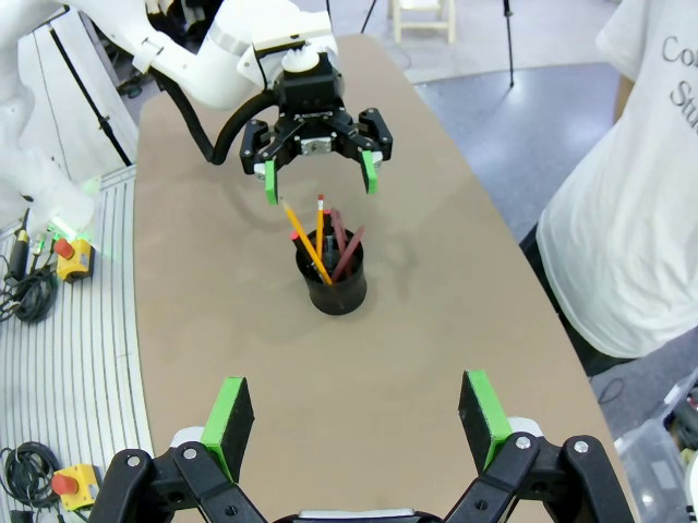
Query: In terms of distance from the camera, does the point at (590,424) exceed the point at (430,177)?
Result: no
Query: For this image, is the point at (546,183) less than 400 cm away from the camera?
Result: yes
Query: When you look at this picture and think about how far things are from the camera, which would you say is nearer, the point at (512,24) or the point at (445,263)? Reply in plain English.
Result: The nearer one is the point at (445,263).
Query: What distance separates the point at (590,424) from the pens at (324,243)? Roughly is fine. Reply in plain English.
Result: Estimated: 43 cm.
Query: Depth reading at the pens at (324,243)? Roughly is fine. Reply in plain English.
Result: About 49 cm from the camera.
